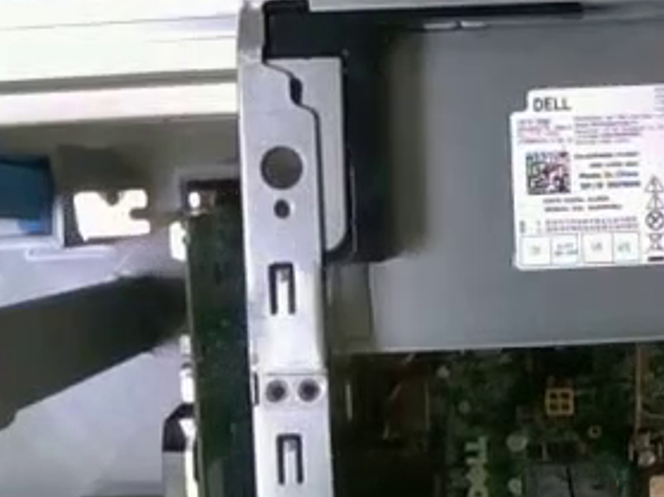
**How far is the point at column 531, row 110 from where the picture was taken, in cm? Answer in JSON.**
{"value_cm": 21.7}

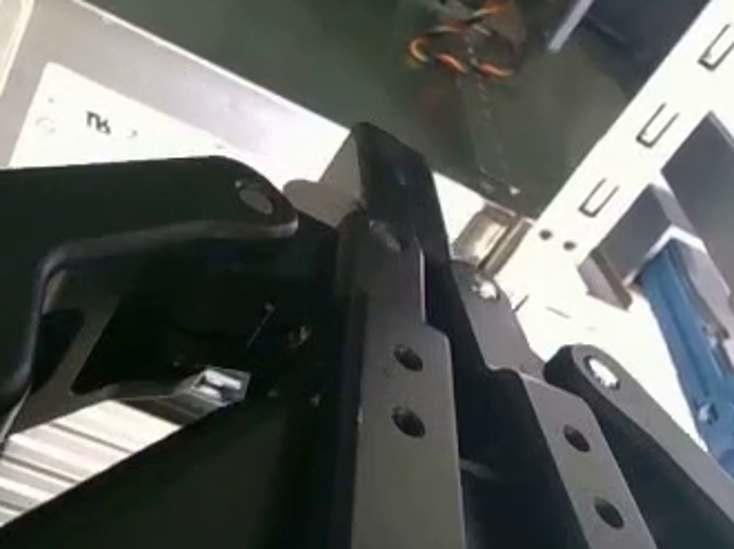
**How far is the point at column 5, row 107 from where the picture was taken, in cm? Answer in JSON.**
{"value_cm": 21.4}

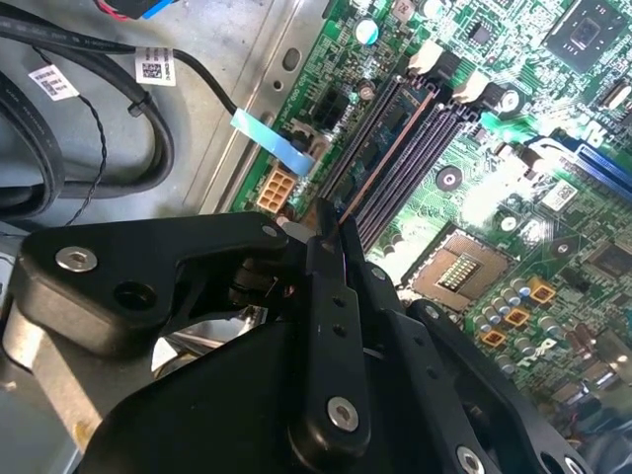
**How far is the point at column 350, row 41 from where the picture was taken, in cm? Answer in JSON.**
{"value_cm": 14.7}

